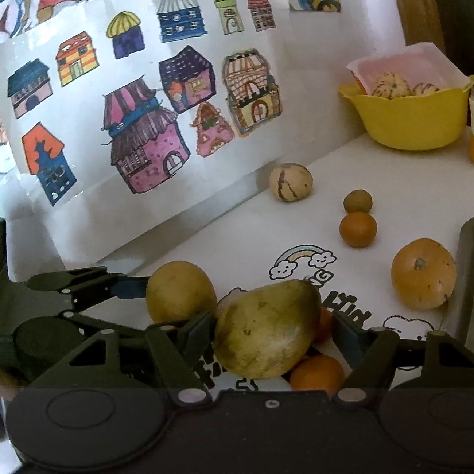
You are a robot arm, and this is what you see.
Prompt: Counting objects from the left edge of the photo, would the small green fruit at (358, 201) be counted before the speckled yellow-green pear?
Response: no

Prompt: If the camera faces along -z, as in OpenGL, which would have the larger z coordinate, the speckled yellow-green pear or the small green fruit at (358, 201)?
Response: the speckled yellow-green pear

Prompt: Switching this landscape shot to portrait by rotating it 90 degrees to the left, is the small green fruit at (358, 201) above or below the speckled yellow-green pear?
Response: above

